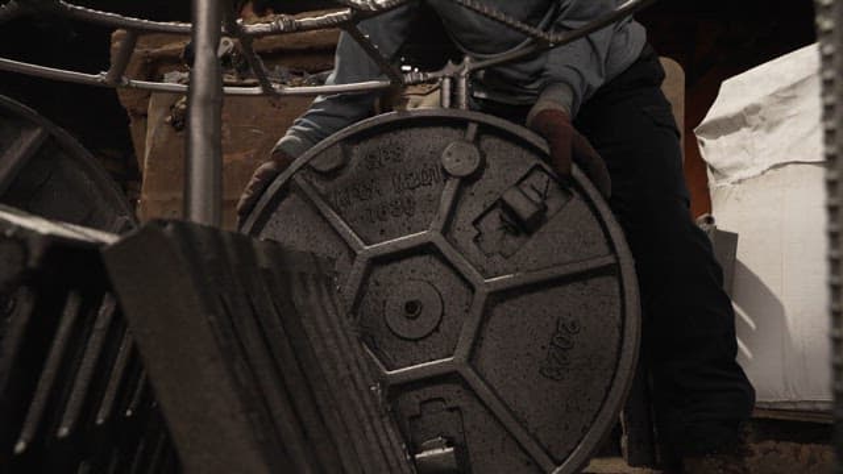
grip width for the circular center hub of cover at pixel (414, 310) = 0.09 meters
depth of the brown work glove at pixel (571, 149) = 1.85 meters
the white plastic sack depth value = 2.33 meters
